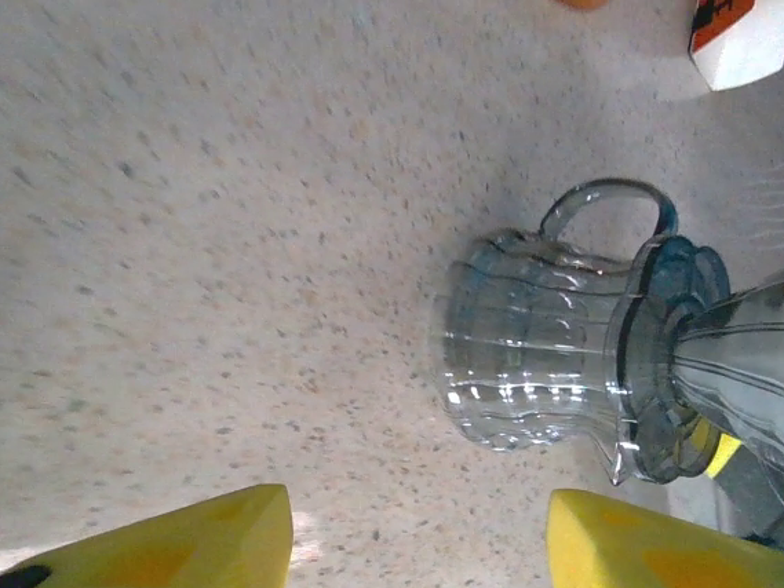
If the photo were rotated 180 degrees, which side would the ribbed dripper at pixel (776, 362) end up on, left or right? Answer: Left
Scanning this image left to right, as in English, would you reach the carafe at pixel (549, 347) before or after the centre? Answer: After
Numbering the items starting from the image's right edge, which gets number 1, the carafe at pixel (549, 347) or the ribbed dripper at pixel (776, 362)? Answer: The ribbed dripper
